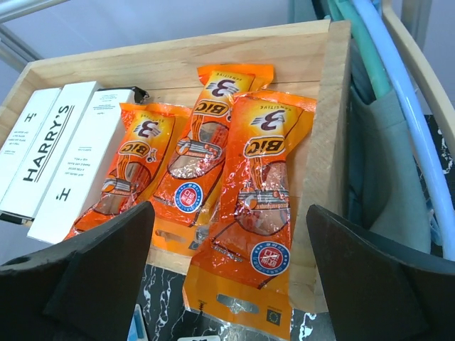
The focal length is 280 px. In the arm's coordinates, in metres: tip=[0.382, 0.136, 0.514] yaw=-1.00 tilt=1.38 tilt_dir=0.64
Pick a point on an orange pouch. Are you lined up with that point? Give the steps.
Orange pouch: pixel (239, 266)
Spot straight below the gripper: (248, 230)
Error right in the image ~ -0.008 m
Error up in the image ~ -0.022 m
Image right, in the arm's axes = (cos(yaw), sin(yaw)) = (cos(-1.00), sin(-1.00)) = (0.540, -0.841)
Image up, in the arm's axes = (-sin(yaw), cos(yaw)) = (0.841, 0.540)
Move = error right * image right + error up * image up = -0.008 * (0.540, -0.841) + (-0.022) * (0.841, 0.540) = (-0.023, -0.005) m
Goal = tip + move = (0.382, 0.136) + (-0.023, -0.005) = (0.359, 0.131) m
Distance to move = sqrt((-0.023)**2 + (-0.005)**2) = 0.024 m
Lined up (within 0.02 m)? 0.024 >= 0.02, so no
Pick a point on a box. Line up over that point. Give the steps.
Box: pixel (23, 199)
Spot straight below the gripper: (248, 230)
Error right in the image ~ -0.239 m
Error up in the image ~ 0.059 m
Image right, in the arm's axes = (cos(yaw), sin(yaw)) = (cos(-1.00), sin(-1.00)) = (0.540, -0.841)
Image up, in the arm's axes = (-sin(yaw), cos(yaw)) = (0.841, 0.540)
Move = error right * image right + error up * image up = -0.239 * (0.540, -0.841) + 0.059 * (0.841, 0.540) = (-0.079, 0.233) m
Goal = tip + move = (0.382, 0.136) + (-0.079, 0.233) = (0.303, 0.369) m
Distance to move = sqrt((-0.079)**2 + 0.233**2) = 0.246 m
Lined up before the move (within 0.02 m)? 0.246 >= 0.02, so no
